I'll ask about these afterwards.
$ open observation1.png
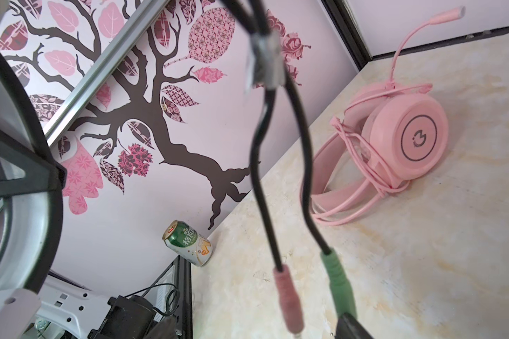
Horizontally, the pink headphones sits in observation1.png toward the right.
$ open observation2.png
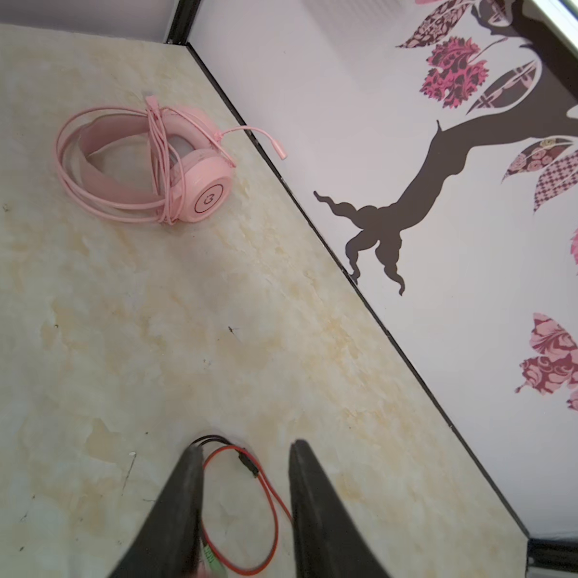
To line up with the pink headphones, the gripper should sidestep left.
